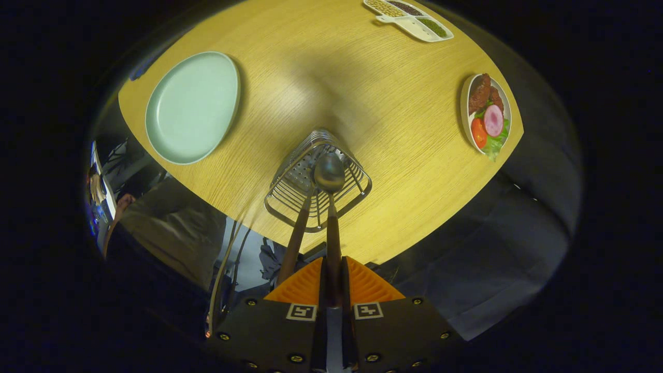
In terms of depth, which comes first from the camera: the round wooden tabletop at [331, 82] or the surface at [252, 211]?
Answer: For the round wooden tabletop at [331, 82] versus the surface at [252, 211], closer to the camera is the round wooden tabletop at [331, 82].
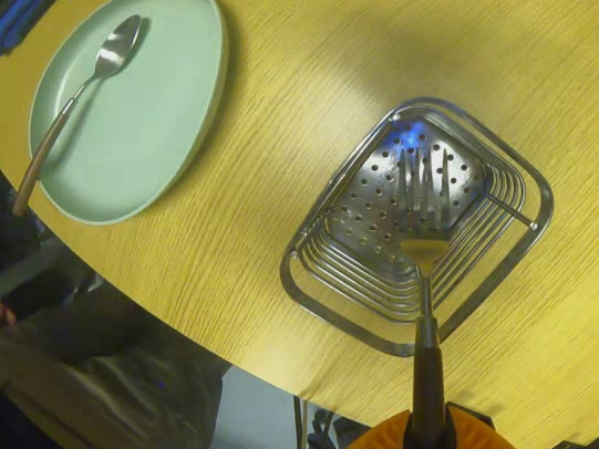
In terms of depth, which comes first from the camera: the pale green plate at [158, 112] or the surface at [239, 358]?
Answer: For the pale green plate at [158, 112] versus the surface at [239, 358], closer to the camera is the pale green plate at [158, 112].
